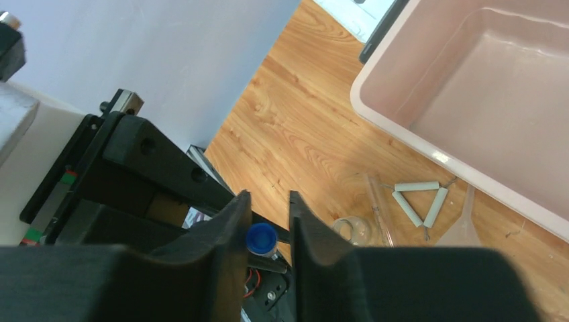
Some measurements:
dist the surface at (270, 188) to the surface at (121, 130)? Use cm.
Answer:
42.7 centimetres
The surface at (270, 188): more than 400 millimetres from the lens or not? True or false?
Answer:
true
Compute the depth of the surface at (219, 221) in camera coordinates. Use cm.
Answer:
10.0 centimetres
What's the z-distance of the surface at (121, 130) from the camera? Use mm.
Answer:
123 millimetres
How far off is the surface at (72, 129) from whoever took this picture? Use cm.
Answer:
12.0 centimetres
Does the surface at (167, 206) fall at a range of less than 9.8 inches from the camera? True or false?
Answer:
true
